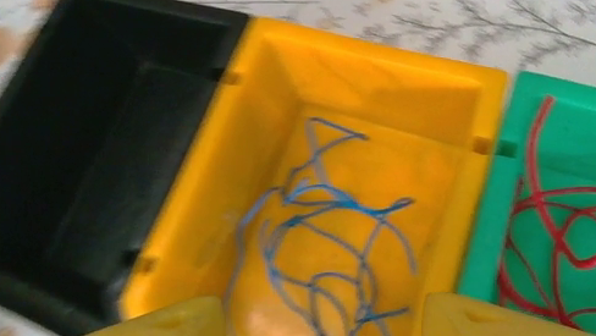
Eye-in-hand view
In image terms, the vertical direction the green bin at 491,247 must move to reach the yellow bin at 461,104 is up.
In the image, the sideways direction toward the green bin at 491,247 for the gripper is right.
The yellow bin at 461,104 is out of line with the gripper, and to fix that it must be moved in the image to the left.
